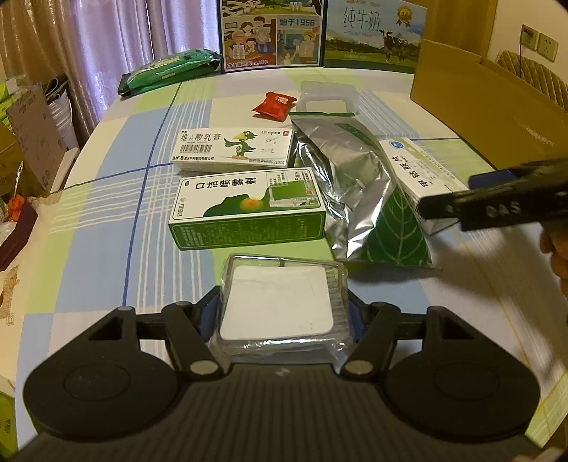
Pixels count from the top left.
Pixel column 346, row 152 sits 21 cm from the camera.
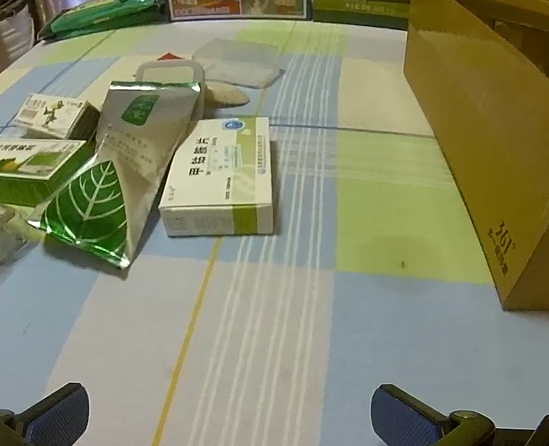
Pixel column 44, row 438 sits 9 cm from the camera.
